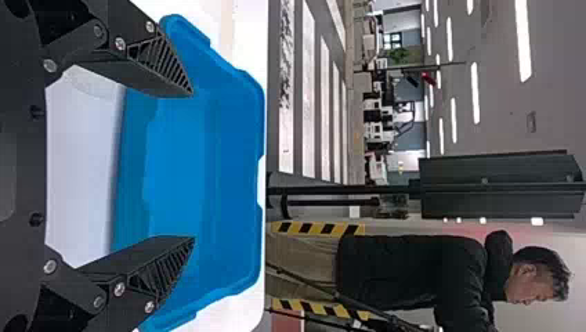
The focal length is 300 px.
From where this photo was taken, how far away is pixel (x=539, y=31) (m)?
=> 3.42
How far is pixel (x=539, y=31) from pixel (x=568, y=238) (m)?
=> 2.72
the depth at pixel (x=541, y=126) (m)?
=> 3.38
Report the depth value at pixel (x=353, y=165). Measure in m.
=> 7.00
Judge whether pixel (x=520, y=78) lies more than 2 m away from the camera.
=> yes
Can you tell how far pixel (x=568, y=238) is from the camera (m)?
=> 1.92
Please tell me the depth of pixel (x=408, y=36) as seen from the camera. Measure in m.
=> 6.73
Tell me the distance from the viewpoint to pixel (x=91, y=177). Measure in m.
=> 0.30
